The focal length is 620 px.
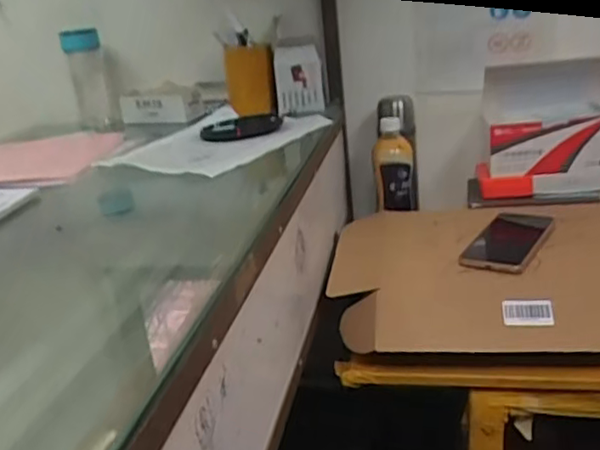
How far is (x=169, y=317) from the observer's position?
1.440 metres

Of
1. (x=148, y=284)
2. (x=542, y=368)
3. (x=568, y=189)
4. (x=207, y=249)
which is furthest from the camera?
(x=148, y=284)

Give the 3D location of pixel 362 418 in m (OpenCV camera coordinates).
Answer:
(0.134, 0.414, 1.332)

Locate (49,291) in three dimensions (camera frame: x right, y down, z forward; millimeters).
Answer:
(-516, 137, 1281)

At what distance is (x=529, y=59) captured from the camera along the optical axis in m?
1.030

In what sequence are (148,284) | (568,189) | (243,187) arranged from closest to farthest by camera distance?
(568,189)
(243,187)
(148,284)

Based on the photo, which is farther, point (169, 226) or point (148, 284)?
point (148, 284)

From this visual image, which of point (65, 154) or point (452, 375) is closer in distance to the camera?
point (452, 375)

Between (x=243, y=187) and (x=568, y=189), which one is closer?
(x=568, y=189)

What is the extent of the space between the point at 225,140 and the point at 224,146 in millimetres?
27

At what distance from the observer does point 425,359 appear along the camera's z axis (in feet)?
2.258

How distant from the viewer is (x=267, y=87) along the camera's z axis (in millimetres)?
1032

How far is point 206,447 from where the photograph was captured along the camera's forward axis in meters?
0.401

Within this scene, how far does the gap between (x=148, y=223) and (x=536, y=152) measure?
715 mm

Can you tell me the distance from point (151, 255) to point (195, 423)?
0.976 m

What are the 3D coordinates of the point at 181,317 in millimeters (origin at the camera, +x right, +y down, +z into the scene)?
(-275, 216, 1441)

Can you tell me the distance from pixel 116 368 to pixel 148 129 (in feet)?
2.044

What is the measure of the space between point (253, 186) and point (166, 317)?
527 mm

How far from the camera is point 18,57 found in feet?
3.862

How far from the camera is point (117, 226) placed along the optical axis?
122.8 centimetres

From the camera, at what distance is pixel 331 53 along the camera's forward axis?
3.431 ft

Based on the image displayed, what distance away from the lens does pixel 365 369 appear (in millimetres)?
715

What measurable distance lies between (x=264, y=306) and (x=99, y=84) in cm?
58.5
